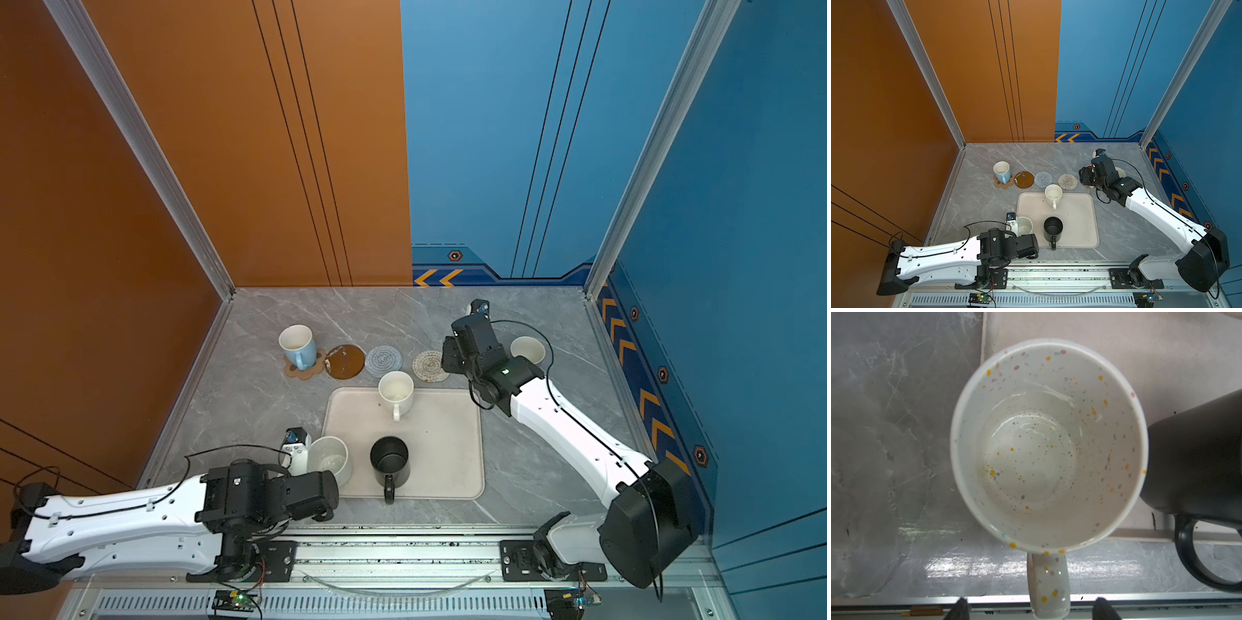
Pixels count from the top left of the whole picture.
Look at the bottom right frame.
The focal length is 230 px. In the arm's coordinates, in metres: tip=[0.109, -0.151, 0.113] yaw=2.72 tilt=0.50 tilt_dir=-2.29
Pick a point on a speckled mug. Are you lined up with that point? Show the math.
Speckled mug: pixel (1048, 444)
Spot straight below the gripper: (1022, 587)
Gap right in the picture ≈ 0.031 m
Gap up in the picture ≈ 0.078 m
Picture right, in the arm's axes = (cos(yaw), sin(yaw)) = (cos(2.72), sin(2.72)) = (-0.912, 0.409)
Picture up, in the arm's axes = (-sin(yaw), cos(yaw)) = (-0.409, -0.912)
Move = gap right × picture right + gap up × picture up = 0.031 × (-0.912, 0.409) + 0.078 × (-0.409, -0.912) = (-0.060, -0.058) m
New position = tip + move = (0.109, -0.151) + (-0.060, -0.058) = (0.049, -0.209) m
Distance to move = √((-0.060)² + (-0.058)²) = 0.083 m
Lined up (within 0.02 m)? 0.083 ≥ 0.02, so no
